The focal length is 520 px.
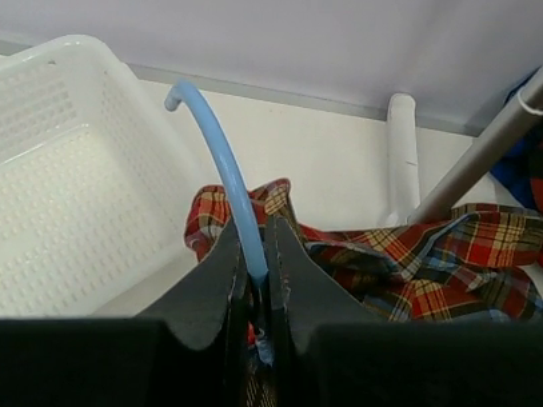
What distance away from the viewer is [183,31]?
59.2 centimetres

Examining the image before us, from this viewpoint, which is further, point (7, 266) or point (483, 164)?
point (7, 266)

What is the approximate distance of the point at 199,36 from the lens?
59.7 cm

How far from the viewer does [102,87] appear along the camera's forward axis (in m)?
0.53

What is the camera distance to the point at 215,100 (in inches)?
24.87

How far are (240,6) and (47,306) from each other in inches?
14.17

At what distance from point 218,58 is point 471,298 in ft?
1.28

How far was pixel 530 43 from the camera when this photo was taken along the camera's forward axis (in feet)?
1.76

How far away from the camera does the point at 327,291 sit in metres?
0.09

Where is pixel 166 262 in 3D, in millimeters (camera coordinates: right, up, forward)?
(-87, -48, 434)

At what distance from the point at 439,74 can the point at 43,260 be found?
1.565 feet

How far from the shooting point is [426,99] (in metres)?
0.64

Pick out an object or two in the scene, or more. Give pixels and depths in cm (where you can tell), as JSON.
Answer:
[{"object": "light-blue hanger", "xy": [226, 172]}, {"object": "white slotted basket", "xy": [2, 240], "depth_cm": 51.7}]

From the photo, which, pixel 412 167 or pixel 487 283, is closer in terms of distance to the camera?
pixel 487 283

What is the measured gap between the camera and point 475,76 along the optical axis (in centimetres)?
59.4

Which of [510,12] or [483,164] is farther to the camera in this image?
[510,12]

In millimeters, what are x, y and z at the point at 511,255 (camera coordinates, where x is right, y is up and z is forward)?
(222, -48, 484)

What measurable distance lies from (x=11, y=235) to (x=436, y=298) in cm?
41.7
